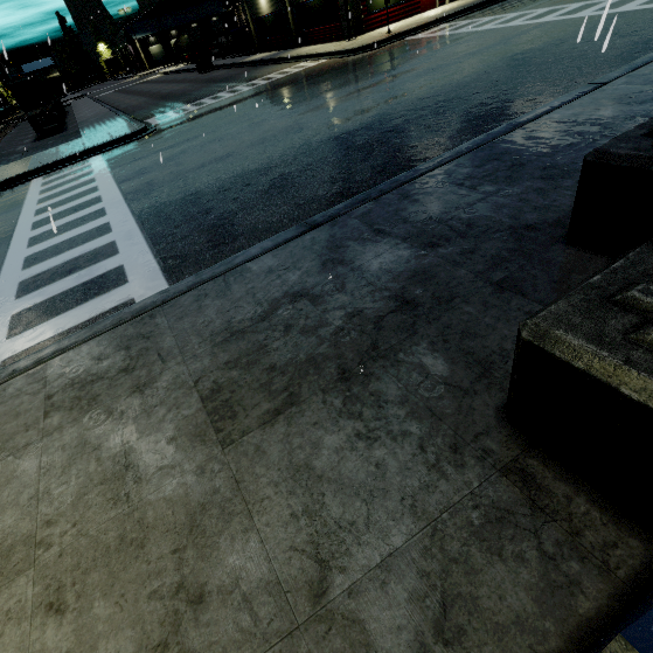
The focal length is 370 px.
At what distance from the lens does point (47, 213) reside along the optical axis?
34.1 ft

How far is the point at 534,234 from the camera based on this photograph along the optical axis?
3.92m

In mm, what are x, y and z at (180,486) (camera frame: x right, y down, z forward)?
(-1032, 1133, 2568)

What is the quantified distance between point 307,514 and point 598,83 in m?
8.68

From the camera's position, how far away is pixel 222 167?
31.7 ft

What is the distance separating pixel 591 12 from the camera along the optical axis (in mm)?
13570

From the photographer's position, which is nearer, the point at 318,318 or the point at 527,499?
the point at 527,499

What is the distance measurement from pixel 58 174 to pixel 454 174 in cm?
1572

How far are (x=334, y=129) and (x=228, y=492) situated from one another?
9763mm

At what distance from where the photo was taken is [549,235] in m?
3.85

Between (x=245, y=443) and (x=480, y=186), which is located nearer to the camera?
(x=245, y=443)

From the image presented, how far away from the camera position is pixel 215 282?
467 cm

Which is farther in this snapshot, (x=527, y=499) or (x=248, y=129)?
(x=248, y=129)

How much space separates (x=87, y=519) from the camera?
2527mm

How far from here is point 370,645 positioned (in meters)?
1.71

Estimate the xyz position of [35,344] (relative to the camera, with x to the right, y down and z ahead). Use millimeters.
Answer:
(-4035, 251, 5052)

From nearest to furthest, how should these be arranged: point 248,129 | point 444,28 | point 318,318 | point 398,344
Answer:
point 398,344, point 318,318, point 248,129, point 444,28

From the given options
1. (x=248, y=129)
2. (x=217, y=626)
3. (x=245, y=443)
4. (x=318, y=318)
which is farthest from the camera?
(x=248, y=129)

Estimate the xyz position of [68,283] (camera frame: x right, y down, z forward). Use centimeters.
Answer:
(-448, -74, 637)

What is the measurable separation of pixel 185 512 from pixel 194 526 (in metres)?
0.14

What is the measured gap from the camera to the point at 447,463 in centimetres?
230

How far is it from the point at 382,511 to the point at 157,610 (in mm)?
1377

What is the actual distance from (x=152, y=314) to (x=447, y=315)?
3336 mm
